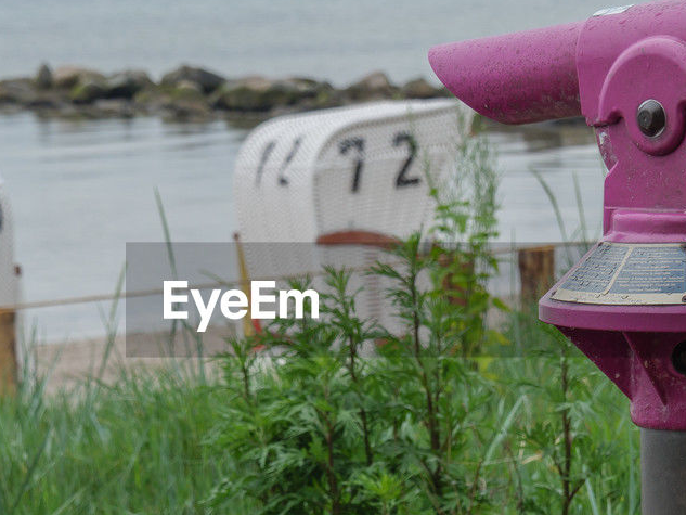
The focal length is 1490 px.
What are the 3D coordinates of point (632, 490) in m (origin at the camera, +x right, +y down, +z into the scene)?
(0.67, 0.54, 3.44)

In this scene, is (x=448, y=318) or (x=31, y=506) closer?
(x=448, y=318)

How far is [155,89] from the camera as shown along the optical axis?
3253 cm

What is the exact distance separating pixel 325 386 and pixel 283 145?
5.28 metres

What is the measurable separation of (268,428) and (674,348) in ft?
3.83

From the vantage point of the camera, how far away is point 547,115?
2.12m

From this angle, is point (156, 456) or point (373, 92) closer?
point (156, 456)

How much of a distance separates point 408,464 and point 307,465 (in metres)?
0.21

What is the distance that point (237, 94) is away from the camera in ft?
102

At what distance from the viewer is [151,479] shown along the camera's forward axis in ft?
14.4

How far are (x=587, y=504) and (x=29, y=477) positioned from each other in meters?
1.49

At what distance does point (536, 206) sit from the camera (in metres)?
16.7

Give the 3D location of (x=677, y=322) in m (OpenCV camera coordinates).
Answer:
(0.39, 0.08, 1.72)

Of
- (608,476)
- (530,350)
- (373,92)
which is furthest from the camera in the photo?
(373,92)

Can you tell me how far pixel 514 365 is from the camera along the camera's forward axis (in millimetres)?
4792

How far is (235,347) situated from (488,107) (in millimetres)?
936

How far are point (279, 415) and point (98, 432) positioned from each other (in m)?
2.03

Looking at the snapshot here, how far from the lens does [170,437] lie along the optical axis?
15.0 feet

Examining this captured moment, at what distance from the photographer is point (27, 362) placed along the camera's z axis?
17.8 feet

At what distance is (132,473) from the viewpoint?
436 centimetres

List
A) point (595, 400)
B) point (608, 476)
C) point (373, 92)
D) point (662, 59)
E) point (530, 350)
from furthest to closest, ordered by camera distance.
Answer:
point (373, 92), point (595, 400), point (608, 476), point (530, 350), point (662, 59)

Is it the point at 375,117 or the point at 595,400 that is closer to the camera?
the point at 595,400

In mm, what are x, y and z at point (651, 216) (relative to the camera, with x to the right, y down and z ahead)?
(376, -50, 1816)
